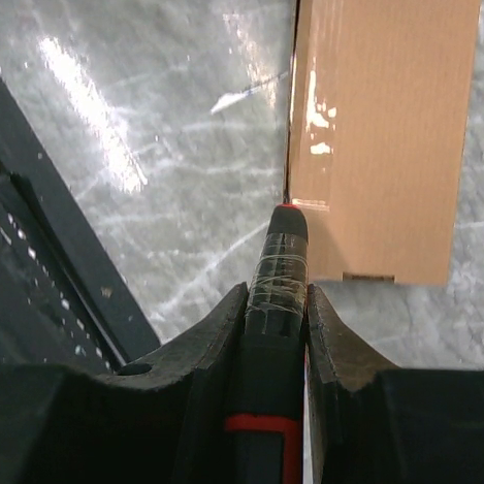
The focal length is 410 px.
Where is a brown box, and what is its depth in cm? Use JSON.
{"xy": [383, 66], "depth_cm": 21.3}
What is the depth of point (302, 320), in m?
0.124
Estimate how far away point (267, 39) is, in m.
0.255
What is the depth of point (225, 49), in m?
0.253
